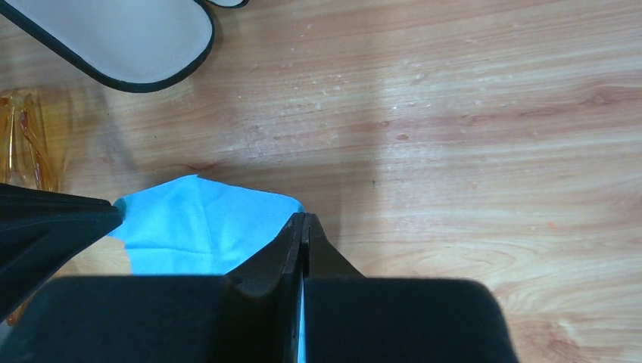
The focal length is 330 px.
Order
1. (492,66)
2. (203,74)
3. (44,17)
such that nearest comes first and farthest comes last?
(44,17), (492,66), (203,74)

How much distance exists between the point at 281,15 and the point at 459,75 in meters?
0.09

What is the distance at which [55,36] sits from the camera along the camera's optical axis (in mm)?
124

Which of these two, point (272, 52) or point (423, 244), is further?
point (423, 244)

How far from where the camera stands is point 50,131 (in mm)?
194

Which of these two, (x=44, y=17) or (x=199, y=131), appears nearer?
(x=44, y=17)

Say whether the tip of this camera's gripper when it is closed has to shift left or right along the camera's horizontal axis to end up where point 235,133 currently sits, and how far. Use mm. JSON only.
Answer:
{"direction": "left", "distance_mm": 39}

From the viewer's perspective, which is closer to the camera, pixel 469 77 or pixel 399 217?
pixel 469 77

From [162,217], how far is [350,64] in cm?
13.4

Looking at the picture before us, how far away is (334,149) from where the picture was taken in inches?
6.83

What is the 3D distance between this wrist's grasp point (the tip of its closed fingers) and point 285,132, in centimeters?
5.2

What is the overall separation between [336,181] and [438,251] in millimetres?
70

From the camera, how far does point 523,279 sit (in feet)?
0.59

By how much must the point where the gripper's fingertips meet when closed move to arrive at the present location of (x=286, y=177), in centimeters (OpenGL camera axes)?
(-1.2, 2.1, -3.3)

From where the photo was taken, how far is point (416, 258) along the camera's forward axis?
186 millimetres

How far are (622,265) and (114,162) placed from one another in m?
0.29

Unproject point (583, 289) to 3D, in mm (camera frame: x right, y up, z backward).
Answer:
(146, -61, -178)

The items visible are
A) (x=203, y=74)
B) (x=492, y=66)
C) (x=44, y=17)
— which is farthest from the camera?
(x=203, y=74)

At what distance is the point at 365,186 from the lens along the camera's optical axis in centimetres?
17.7

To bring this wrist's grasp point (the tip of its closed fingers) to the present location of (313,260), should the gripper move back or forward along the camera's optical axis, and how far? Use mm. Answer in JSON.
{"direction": "back", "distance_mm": 59}

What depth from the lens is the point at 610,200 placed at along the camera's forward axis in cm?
16.1

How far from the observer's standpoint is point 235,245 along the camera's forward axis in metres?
0.20

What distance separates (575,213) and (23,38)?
1.022 feet

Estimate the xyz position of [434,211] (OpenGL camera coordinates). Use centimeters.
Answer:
(6.3, -1.7, -17.6)

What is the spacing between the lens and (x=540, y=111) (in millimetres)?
154

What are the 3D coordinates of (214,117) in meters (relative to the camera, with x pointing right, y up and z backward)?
(-0.056, 0.034, -0.177)

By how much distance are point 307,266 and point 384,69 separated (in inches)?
4.34
